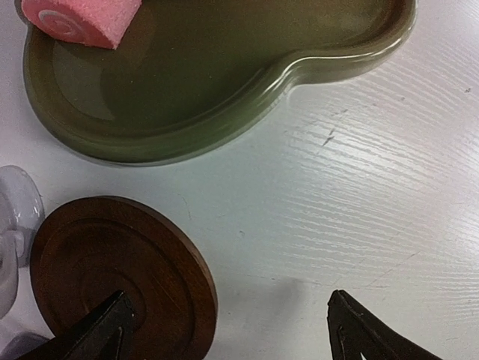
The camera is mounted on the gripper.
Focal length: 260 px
[request] Is the horizontal gap from the pink roll cake to the left edge bigger than half the image width?
[reply] No
[request] If the robot turns its camera a little to the right, does the pink roll cake move toward the middle of the view?
[reply] No
